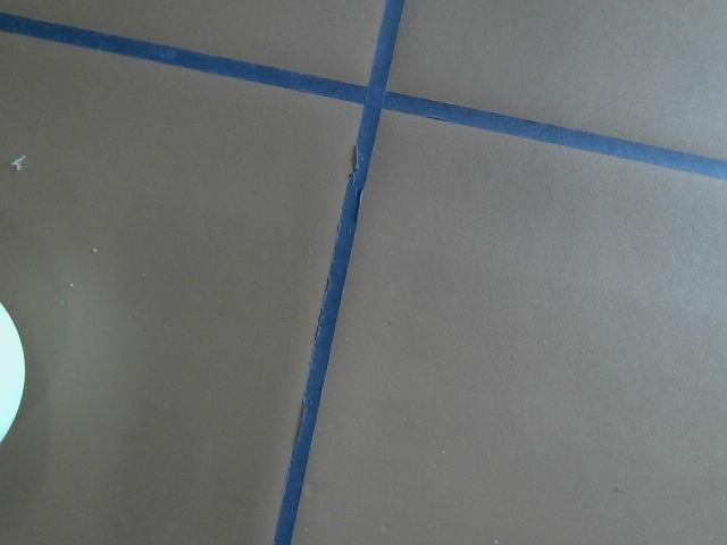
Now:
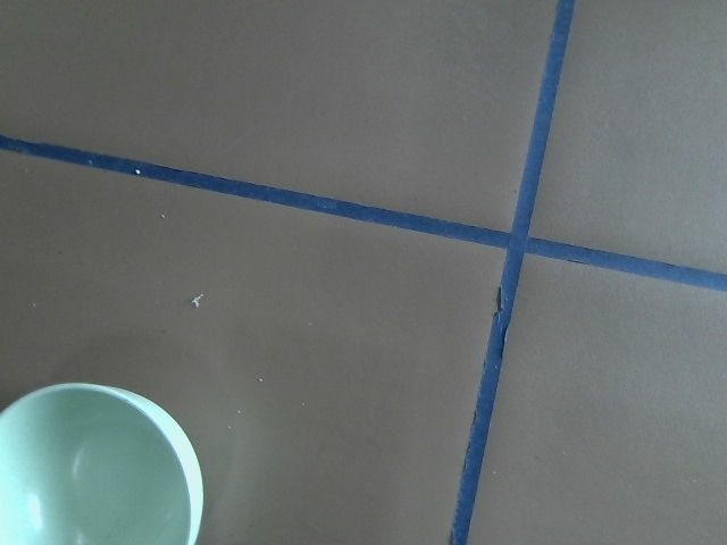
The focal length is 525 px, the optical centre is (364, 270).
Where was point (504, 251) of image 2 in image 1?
[361, 107]
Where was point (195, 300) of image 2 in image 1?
[16, 162]
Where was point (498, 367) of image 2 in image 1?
[352, 231]
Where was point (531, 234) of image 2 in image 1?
[388, 88]
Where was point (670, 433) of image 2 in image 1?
[524, 295]
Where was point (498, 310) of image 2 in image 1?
[353, 171]
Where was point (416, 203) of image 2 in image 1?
[265, 52]
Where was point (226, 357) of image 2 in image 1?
[55, 225]
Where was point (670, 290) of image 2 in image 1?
[529, 148]
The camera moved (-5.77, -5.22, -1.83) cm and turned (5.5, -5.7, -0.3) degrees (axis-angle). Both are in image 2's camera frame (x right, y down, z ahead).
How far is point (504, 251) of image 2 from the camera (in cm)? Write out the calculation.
Same point in image 1: (361, 107)
Lens distortion: small
Corrected for the turn = (361, 107) rotated by (-5.5, 5.7, 0.3) degrees = (414, 160)
Shift in y = 160 - 251 = -91 px
Pixels from centre = 160 - 270 = -110 px
Depth = (focal length × move down - pixels from centre × move ahead) / shift = (525 × (-5.22) - (-110) × (-1.83)) / (-91) = (-2740.5 - 201.3) / (-91) = -2941.8 / (-91) = 32.3 cm
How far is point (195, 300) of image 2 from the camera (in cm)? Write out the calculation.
Same point in image 1: (16, 162)
Lens distortion: small
Corrected for the turn = (16, 162) rotated by (-5.5, 5.7, 0.3) degrees = (91, 217)
Shift in x = 91 - 195 = -104 px
Pixels from centre = 91 - 364 = -273 px
Depth = (focal length × move right - pixels from centre × move ahead) / shift = (525 × (-5.77) - (-273) × (-1.83)) / (-104) = (-3029.25 - 499.59) / (-104) = -3528.84 / (-104) = 33.9 cm
